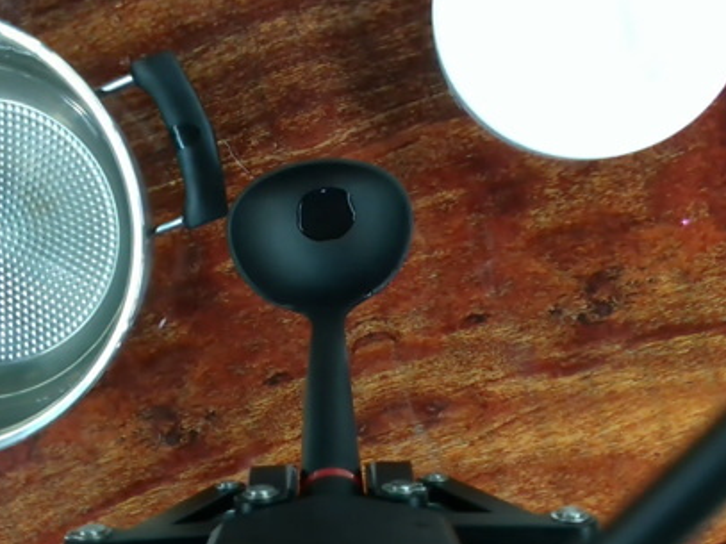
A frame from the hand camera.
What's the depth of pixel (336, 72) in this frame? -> 57.4 cm
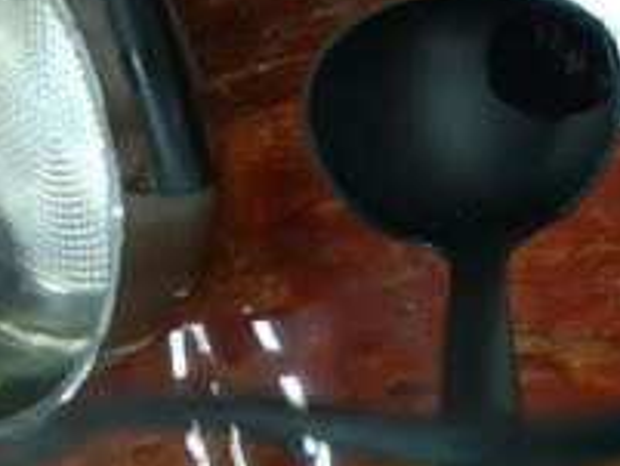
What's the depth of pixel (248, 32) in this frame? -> 65.4 cm
